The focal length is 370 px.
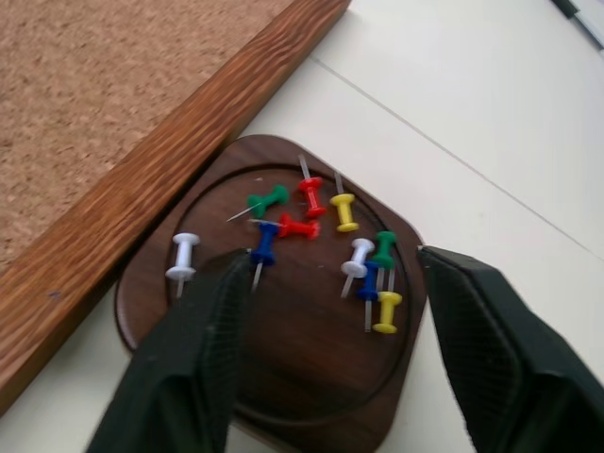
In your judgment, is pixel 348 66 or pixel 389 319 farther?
pixel 348 66

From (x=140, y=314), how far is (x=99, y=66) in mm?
86

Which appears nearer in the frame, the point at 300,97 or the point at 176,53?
the point at 176,53

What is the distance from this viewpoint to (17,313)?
84mm

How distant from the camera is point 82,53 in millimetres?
123

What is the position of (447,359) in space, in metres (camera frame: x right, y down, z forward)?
(0.035, 0.031, 0.086)

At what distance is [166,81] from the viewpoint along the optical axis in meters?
0.132

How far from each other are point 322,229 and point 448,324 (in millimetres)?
64

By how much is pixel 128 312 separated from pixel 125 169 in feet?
0.142

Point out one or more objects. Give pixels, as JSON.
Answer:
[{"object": "tray", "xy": [284, 377]}]

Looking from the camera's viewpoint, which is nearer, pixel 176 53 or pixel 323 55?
pixel 176 53

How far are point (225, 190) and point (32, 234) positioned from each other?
0.056m

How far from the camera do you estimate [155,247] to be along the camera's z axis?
107 mm

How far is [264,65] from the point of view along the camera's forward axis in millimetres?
151

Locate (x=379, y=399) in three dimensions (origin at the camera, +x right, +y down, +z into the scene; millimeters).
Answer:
(26, 55, 117)

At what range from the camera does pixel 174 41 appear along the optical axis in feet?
0.462

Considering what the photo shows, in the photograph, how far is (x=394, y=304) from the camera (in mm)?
135

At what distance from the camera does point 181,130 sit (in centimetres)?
12.4
